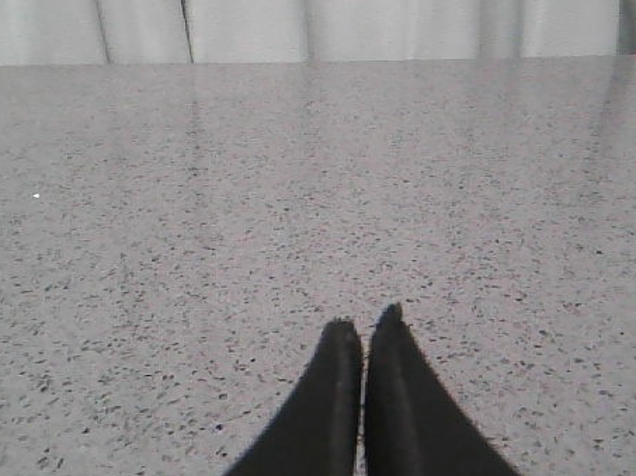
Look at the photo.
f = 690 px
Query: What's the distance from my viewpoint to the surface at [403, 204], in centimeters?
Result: 36.6 centimeters
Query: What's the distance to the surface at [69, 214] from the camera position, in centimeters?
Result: 36.8 centimeters
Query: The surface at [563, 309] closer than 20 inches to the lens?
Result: yes
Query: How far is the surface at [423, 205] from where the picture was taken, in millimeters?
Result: 364 millimeters
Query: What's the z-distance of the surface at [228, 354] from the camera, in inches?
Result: 10.3 inches
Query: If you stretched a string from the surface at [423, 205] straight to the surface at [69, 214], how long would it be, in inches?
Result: 7.2 inches
